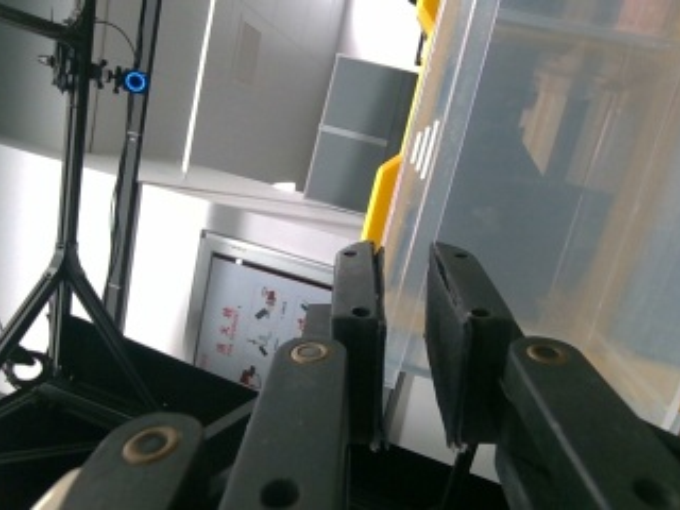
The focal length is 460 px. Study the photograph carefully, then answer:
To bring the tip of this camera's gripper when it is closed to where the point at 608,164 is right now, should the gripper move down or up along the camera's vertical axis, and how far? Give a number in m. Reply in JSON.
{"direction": "up", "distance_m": 0.037}

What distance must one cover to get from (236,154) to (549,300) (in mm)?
2532

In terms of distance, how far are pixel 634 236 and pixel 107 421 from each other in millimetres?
1573

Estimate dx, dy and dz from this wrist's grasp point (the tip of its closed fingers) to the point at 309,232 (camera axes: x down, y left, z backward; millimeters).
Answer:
(-78, 109, -1351)

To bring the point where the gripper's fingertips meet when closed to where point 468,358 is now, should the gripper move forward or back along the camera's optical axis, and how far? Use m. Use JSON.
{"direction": "back", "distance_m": 0.039}

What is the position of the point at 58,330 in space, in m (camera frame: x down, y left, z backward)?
(0.232, 0.863, -1.438)

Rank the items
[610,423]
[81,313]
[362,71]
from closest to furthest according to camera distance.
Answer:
[610,423]
[81,313]
[362,71]

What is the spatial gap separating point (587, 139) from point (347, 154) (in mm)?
1870

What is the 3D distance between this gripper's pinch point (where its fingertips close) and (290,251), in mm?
1390

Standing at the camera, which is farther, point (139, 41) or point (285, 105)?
point (285, 105)

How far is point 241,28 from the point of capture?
241.4 centimetres

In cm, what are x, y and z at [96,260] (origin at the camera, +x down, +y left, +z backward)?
(1.9, 86.5, -166.6)

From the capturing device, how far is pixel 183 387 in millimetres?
1428

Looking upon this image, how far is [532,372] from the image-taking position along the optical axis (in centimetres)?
6.5

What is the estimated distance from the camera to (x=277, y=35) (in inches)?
107.16

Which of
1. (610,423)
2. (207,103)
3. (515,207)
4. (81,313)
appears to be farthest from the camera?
(207,103)

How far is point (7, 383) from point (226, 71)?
1.675 m

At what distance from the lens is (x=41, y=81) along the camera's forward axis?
1.778 m

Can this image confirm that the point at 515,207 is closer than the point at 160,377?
Yes

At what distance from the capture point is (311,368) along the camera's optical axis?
0.067 meters

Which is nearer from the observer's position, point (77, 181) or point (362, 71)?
point (77, 181)

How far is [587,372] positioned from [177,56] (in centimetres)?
231.6

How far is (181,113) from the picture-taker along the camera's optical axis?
214.4 cm

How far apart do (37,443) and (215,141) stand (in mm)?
1530

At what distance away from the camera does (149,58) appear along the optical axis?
149.5cm

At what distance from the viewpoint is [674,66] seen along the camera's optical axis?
139 millimetres

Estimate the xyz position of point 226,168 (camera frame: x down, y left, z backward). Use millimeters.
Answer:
(-459, 603, -2478)
